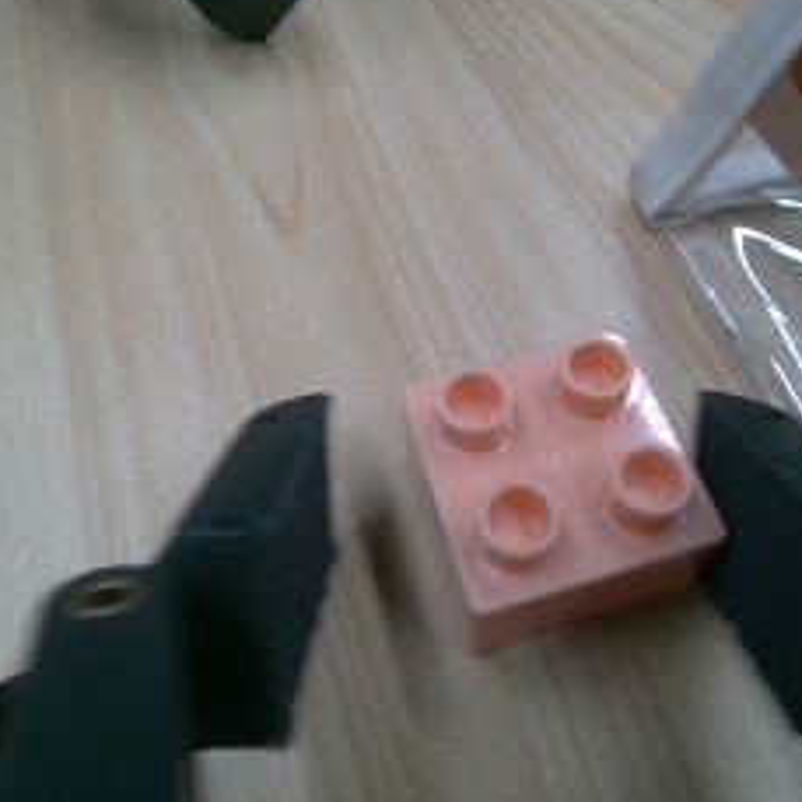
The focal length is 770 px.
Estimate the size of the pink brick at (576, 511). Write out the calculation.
Real size ≈ 3.3 cm
Edges: (532, 353), (604, 609)
Apparent size = √((604 - 532)² + (609 - 353)²) = 266 px
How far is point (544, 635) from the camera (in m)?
0.100
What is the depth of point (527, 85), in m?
0.165
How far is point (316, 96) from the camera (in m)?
0.162
